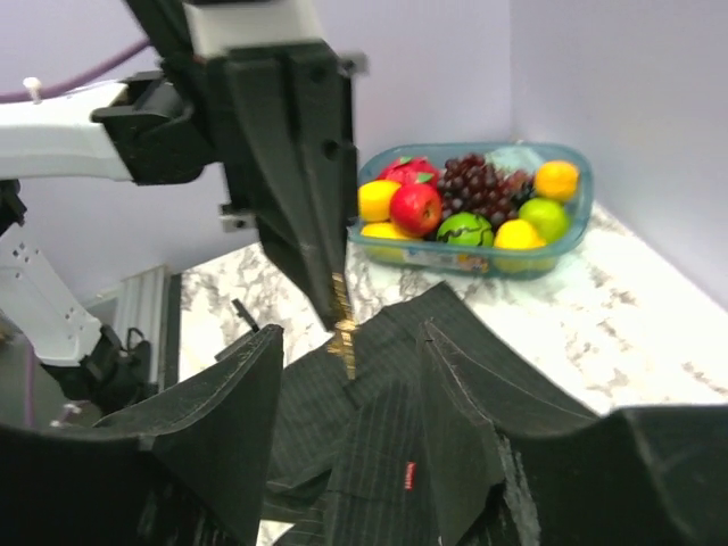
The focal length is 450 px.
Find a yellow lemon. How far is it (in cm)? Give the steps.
Location: (557, 176)
Edges: (536, 174), (577, 185)
Apparent size = √((577 − 536)² + (185 − 174)²) = 42 px
Actual size ≈ 5.8 cm
Depth = focal length × actual size ÷ apparent size = 450 × 5.8 ÷ 42 = 62.1 cm
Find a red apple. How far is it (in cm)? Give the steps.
Location: (415, 205)
Edges: (416, 184), (416, 236)
Apparent size = 236 − 184 = 52 px
Actual size ≈ 7.5 cm
Depth = focal length × actual size ÷ apparent size = 450 × 7.5 ÷ 52 = 64.9 cm
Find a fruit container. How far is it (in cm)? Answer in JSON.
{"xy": [524, 156], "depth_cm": 72.9}
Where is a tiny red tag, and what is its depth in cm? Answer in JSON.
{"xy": [411, 465], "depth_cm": 43.8}
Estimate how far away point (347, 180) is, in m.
0.248
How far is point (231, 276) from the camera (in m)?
0.810
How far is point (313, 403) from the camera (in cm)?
58.5
